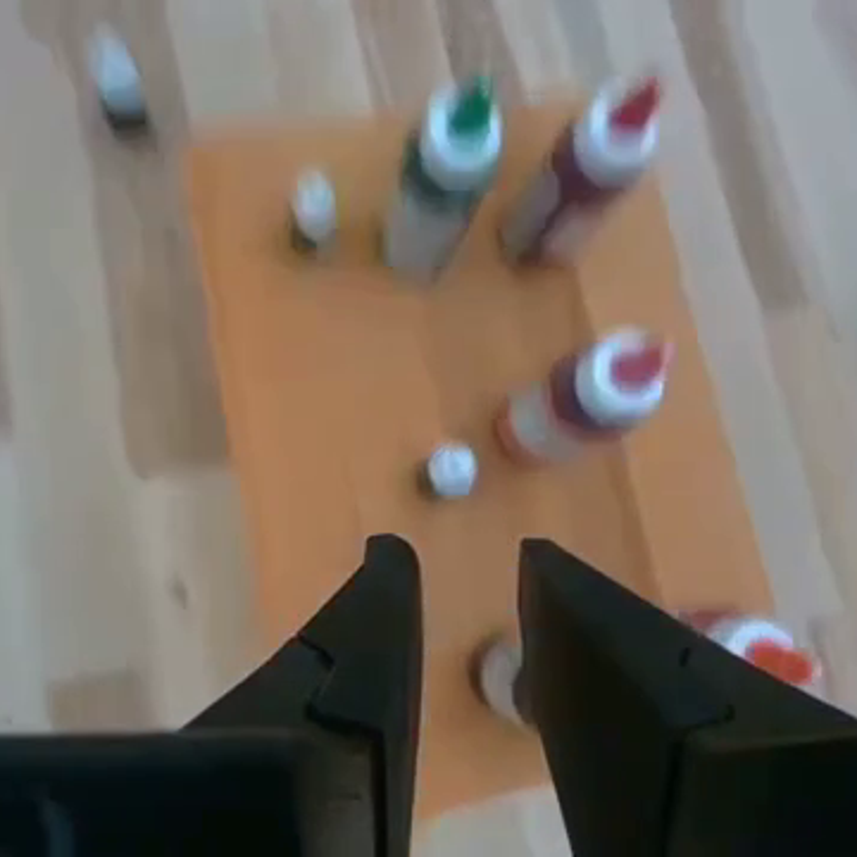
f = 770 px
Moving the small bottle at (596,396) away from the photo's centre by pushing: which side is the pusher on, left or right? Left
After img = np.fliplr(img), which side of the small bottle at (596,396) is the white cap at (315,191) on, left or right? Right
